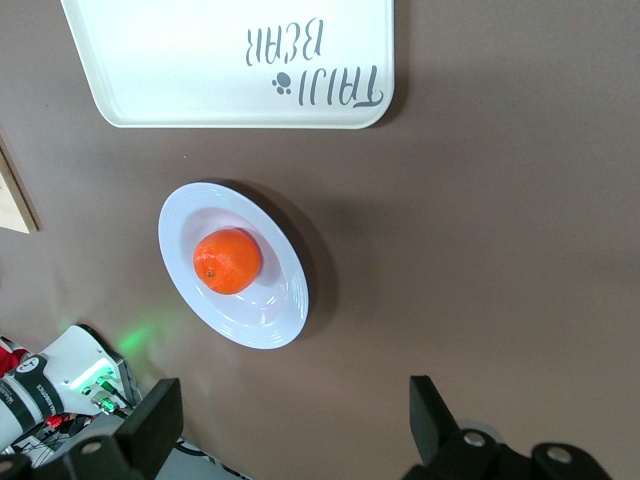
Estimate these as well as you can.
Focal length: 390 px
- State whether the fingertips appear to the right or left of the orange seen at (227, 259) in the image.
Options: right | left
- right
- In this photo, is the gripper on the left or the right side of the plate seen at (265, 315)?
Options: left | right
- right
